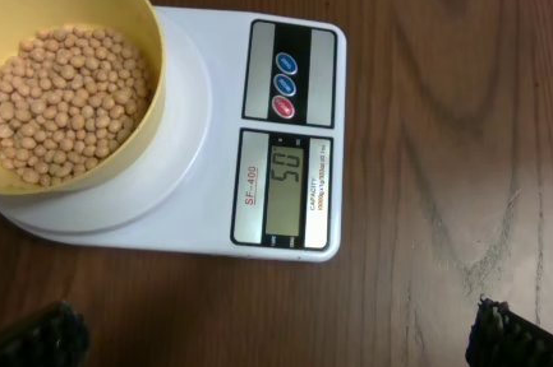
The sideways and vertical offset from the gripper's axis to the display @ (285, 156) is 0.3 cm right and 2.1 cm down.
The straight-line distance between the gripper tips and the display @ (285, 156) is 15.7 cm.
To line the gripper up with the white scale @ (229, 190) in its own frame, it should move 2.9 cm left and 3.5 cm down.
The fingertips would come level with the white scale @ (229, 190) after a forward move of 13.8 cm.
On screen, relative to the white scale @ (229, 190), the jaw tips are lower.
